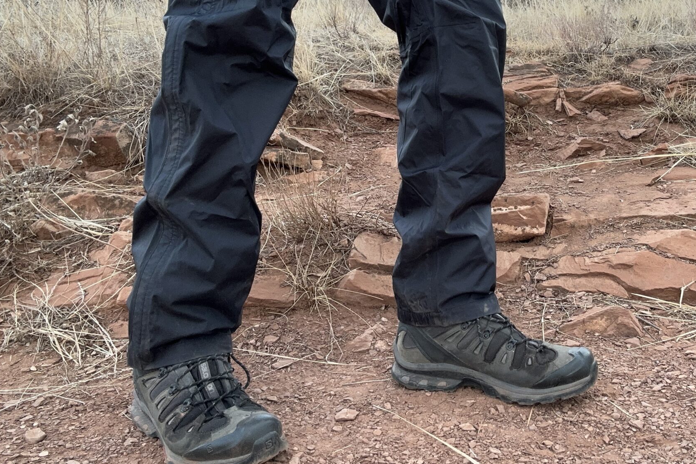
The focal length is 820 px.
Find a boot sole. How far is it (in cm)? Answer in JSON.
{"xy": [487, 385], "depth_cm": 112.5}
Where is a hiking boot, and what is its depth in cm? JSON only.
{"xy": [491, 363], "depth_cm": 111.8}
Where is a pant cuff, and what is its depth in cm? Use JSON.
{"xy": [452, 312], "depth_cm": 112.8}
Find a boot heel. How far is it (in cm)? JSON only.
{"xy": [424, 380], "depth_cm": 115.1}
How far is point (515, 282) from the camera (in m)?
1.486
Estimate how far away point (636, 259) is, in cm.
146.2
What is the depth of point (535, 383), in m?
1.097
